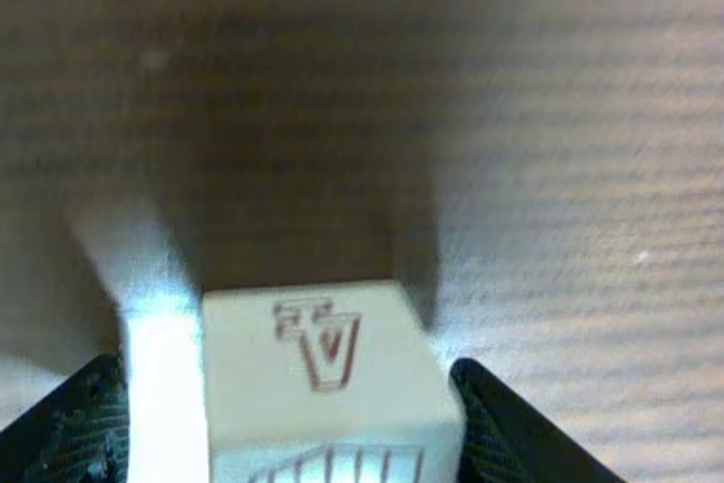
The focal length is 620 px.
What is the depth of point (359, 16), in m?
0.081
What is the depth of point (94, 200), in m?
0.086
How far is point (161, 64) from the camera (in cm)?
8.0
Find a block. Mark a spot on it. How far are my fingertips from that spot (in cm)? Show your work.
Where the fingertips would meet: at (279, 391), depth ≈ 9.5 cm
Block: at (334, 414), depth ≈ 7.1 cm
Ahead = object depth - fingertip depth = 7.1 - 9.5 = -2.4 cm
Right of the fingertips ≈ 0.6 cm
Down from the fingertips ≈ -0.6 cm
Total distance = √(ahead² + right² + down²) = √((-2.4)² + 0.6² + (-0.6)²) = 2.5 cm
